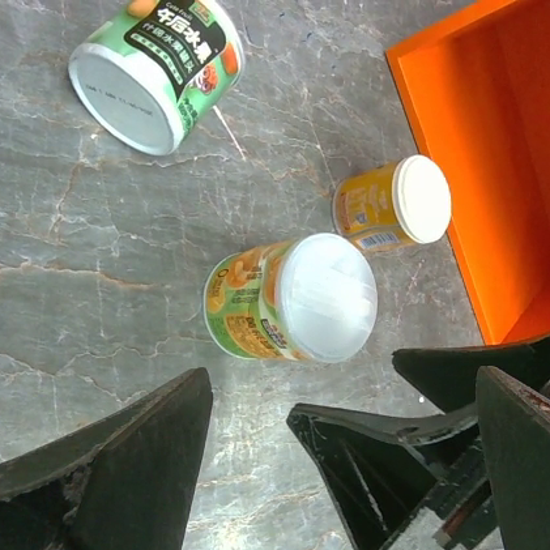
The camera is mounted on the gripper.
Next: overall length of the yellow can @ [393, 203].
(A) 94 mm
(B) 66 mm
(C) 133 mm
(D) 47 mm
A
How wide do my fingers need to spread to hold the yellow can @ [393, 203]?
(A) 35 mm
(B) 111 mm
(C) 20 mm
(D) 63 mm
D
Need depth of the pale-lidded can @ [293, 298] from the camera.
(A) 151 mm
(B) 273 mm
B
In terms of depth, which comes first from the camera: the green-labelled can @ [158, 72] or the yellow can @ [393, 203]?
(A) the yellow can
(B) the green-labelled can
B
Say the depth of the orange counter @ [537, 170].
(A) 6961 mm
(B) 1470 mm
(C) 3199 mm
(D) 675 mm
D
